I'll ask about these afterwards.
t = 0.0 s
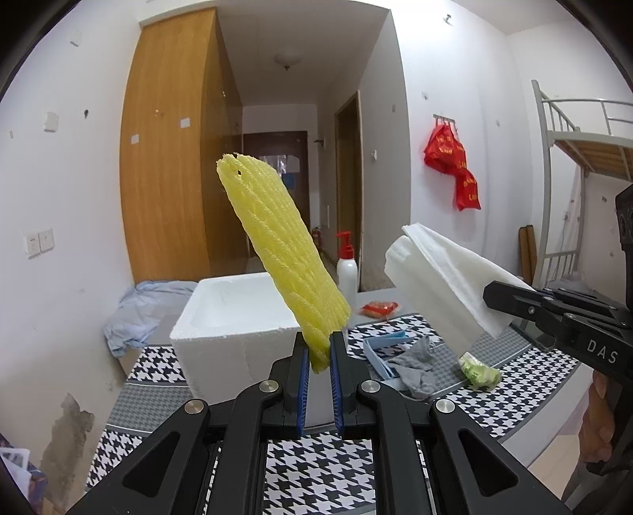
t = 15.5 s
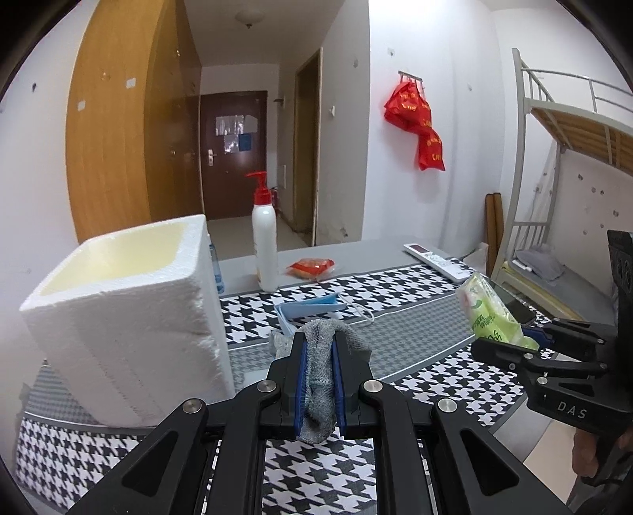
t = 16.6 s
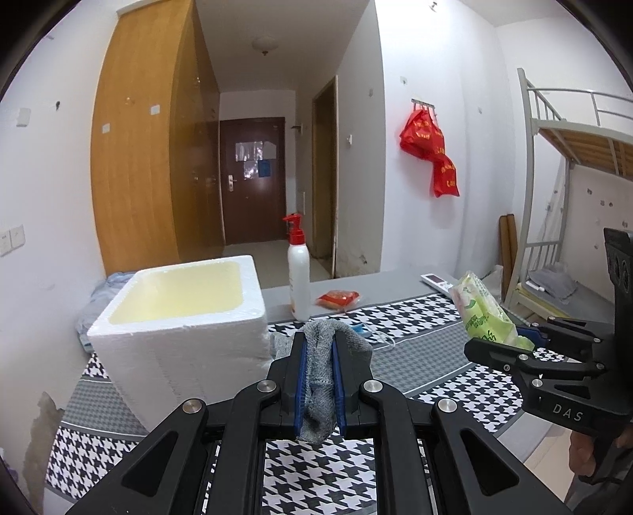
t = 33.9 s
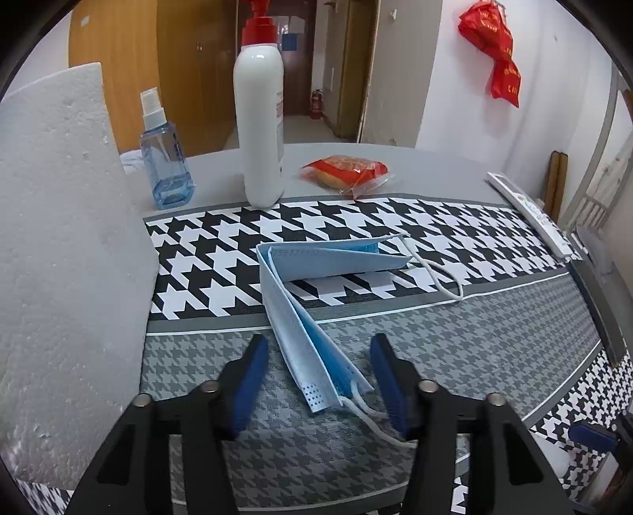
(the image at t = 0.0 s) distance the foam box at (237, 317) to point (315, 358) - 282 mm.
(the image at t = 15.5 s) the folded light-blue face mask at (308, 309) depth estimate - 327 mm.
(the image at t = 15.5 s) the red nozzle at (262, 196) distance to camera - 354 mm.
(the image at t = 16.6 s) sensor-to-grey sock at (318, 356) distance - 111 mm.
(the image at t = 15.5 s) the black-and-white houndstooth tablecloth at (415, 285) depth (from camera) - 440 mm.
